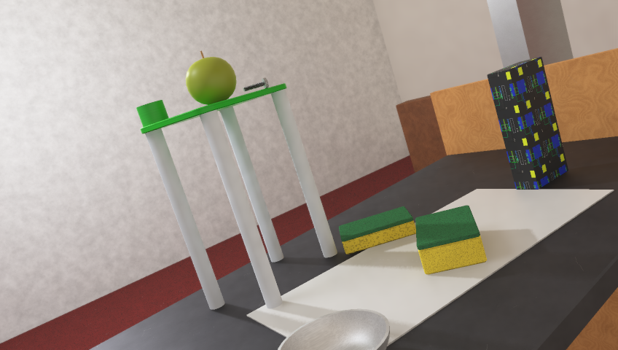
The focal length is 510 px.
Is it more than 40 inches from the camera to the box located at x=528, y=123? Return a boolean.
Answer:
false
What depth does the camera see the cap located at x=152, y=113 at?
Answer:
The depth is 26.2 inches.
Give an estimate of the distance between the box located at x=528, y=123 and the sponge located at x=449, y=240.
Answer:
Around 11.3 inches, point to point.
How far away from the viewer does the sponge located at x=449, y=240 sit?
Answer:
Depth: 23.1 inches.
What's the distance from my viewpoint to point x=364, y=250?
Answer:
Approximately 29.9 inches.
